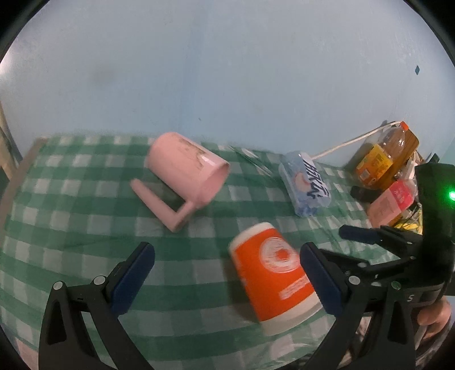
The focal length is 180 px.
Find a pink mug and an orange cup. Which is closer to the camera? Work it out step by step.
Pink mug: at (193, 171), depth: about 19.5 cm
Orange cup: at (283, 298), depth: about 13.0 cm
Compare the depths: 13.0 < 19.5
Closer: orange cup
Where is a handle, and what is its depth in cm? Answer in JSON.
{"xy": [173, 220], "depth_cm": 19.8}
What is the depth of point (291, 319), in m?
0.12
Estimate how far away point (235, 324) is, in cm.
15.7
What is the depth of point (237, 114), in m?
0.30
